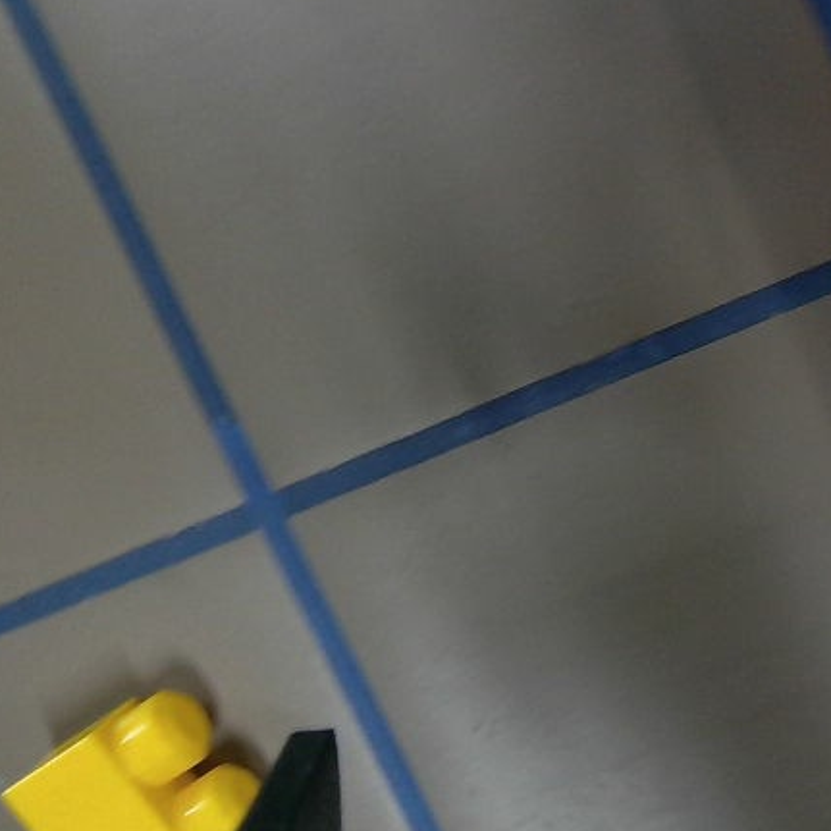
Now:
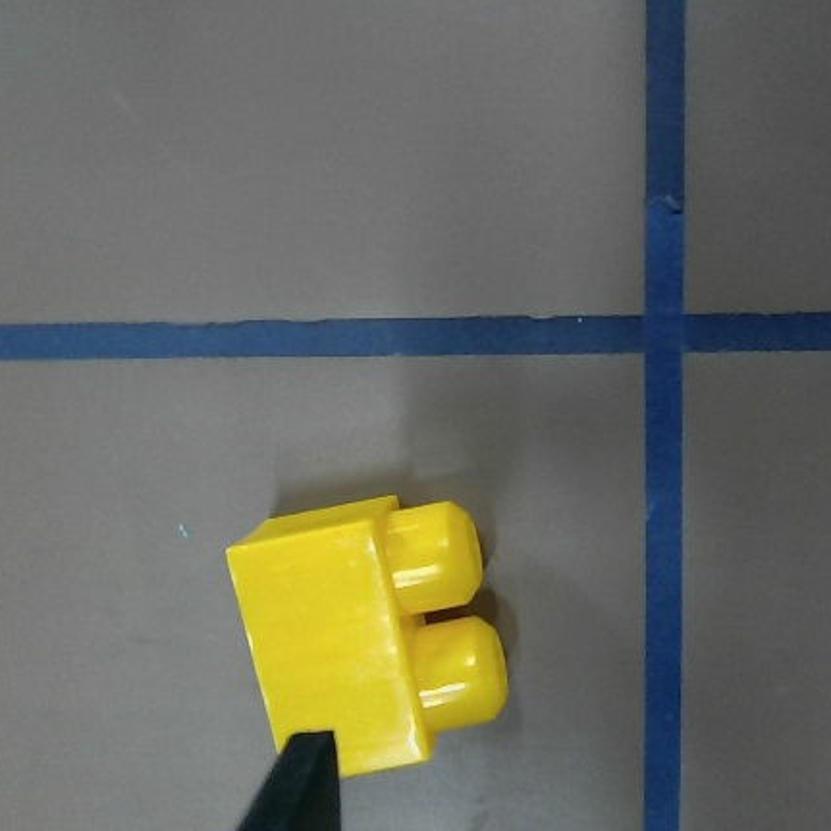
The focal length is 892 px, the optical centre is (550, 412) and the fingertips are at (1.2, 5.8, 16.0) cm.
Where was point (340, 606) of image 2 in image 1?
[99, 803]
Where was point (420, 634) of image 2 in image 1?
[179, 795]
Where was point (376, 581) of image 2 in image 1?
[115, 776]
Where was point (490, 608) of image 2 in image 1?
[235, 747]
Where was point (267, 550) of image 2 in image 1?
[31, 783]
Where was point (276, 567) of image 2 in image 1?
[42, 793]
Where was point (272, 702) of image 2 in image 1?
out of view
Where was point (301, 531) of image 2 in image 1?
[50, 755]
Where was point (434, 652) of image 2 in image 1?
[187, 808]
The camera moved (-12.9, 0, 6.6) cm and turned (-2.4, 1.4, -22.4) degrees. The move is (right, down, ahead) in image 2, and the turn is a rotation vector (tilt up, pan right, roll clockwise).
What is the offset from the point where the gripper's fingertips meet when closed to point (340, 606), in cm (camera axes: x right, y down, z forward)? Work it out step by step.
Same point in image 1: (99, 803)
Lens distortion: small
With the camera's turn undone = (99, 803) rotated by (2.4, -1.4, 22.4) degrees = (-31, 561)
Parallax in x = -31 - 340 = -371 px
Pixels from centre = -31 - 550 = -581 px
Depth = (focal length · move right - pixels from centre · move ahead) / parallax = (892 · (-12.9) - (-581) · 6.6) / (-371) = (-11506.8 - (-3834.6)) / (-371) = -7672.2 / (-371) = 20.7 cm
Right of the camera = (x - centre x) · depth / focal length = (340 - 550) · 20.7 / 892 = -4.9 cm
Down from the camera = (y - centre y) · depth / focal length = (606 - 412) · 20.7 / 892 = 4.5 cm
Offset = (right, down, depth) - fingertips = (-4.9, 4.5, 20.7) - (1.2, 5.8, 16.0) = (-6.1, -1.3, 4.7) cm
If I closed now, would that point be between the fingertips? no
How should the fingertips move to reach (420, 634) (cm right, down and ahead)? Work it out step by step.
Same point in image 1: (179, 795)
Lens distortion: small
With the camera's turn undone = (179, 795) rotated by (2.4, -1.4, 22.4) degrees = (48, 584)
Parallax in x = 48 - 420 = -372 px
Pixels from centre = 48 - 550 = -502 px
Depth = (focal length · move right - pixels from centre · move ahead) / parallax = (892 · (-12.9) - (-502) · 6.6) / (-372) = (-11506.8 - (-3313.2)) / (-372) = -8193.6 / (-372) = 22.0 cm
Right of the camera = (x - centre x) · depth / focal length = (420 - 550) · 22.0 / 892 = -3.2 cm
Down from the camera = (y - centre y) · depth / focal length = (634 - 412) · 22.0 / 892 = 5.5 cm
Offset = (right, down, depth) - fingertips = (-3.2, 5.5, 22.0) - (1.2, 5.8, 16.0) = (-4.4, -0.3, 6.0) cm
If I closed now, would that point be between the fingertips? no
